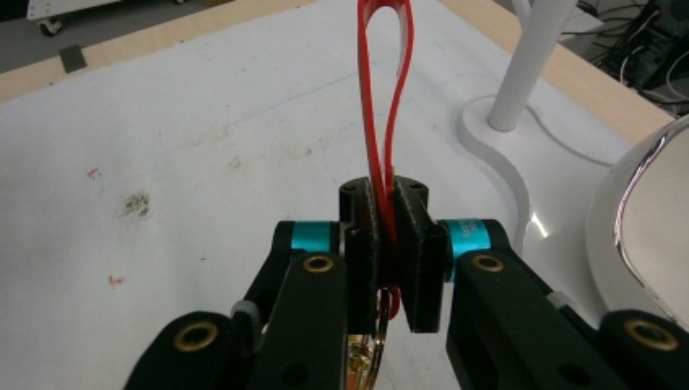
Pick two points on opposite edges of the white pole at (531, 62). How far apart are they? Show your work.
True size ≈ 1.8 cm
Opposite edges: (514, 54), (542, 68)
Size in pixels = sqrt((542 - 514)^2 + (68 - 54)^2) = 31 px
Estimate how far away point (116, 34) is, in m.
1.49
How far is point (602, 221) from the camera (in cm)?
15.6
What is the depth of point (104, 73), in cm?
33.1
